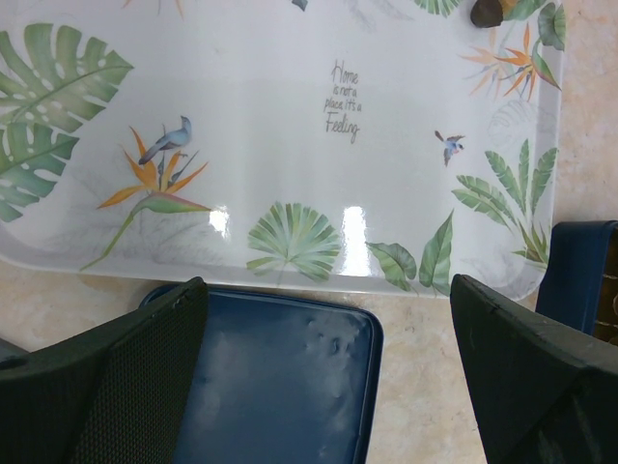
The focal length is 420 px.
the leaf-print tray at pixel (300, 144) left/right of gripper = left
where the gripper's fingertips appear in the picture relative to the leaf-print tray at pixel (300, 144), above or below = below
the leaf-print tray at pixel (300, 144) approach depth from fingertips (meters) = 0.175
